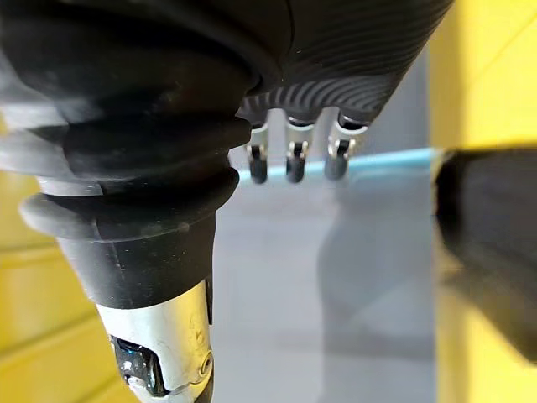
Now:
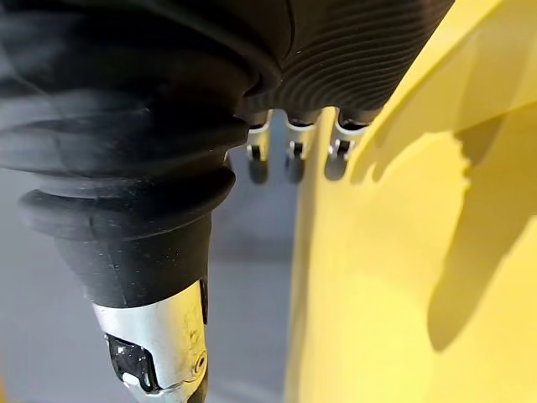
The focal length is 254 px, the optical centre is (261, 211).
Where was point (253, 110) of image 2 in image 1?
on the gripper
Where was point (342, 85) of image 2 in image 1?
on the gripper
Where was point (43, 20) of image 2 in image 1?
on the gripper
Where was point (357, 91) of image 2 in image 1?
on the gripper
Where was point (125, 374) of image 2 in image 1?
on the gripper
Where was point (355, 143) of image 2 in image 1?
on the gripper
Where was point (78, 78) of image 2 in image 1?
on the gripper
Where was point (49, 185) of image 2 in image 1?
on the gripper
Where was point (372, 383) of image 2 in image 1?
out of view
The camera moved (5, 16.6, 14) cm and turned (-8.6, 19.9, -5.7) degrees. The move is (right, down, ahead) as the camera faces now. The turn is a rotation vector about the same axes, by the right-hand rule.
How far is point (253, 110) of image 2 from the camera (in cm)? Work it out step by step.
Same point in image 1: it moves with the camera, so can't triangulate
Depth: about 7.5 cm
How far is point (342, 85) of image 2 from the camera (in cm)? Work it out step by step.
Same point in image 1: it moves with the camera, so can't triangulate
Depth: about 6.9 cm
